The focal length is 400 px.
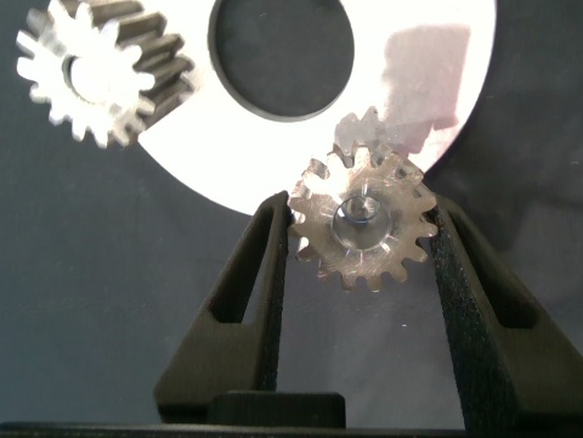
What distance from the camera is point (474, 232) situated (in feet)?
0.321

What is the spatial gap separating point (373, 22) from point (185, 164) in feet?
0.300

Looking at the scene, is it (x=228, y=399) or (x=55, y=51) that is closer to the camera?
(x=228, y=399)

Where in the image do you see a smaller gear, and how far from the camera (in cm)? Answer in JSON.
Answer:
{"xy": [363, 222], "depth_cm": 11.2}

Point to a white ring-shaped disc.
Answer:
[423,73]

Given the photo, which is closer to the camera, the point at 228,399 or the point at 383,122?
the point at 228,399

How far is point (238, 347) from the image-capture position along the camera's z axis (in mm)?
72

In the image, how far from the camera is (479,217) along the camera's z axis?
0.166 m

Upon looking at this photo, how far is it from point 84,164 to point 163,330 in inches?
4.25

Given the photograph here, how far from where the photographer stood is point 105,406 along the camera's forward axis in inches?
11.86

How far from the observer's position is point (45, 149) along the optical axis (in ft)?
0.605

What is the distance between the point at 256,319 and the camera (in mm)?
77

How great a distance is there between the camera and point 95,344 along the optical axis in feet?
0.857

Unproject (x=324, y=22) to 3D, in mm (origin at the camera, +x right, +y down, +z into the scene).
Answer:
(12, -67, 134)

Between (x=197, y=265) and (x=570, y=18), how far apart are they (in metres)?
0.187

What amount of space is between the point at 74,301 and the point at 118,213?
0.079 m

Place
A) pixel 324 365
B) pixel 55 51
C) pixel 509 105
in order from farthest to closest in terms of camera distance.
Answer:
pixel 324 365
pixel 509 105
pixel 55 51

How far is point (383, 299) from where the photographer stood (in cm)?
20.0

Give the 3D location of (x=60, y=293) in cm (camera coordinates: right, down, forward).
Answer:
(-13.3, 4.3, 23.9)
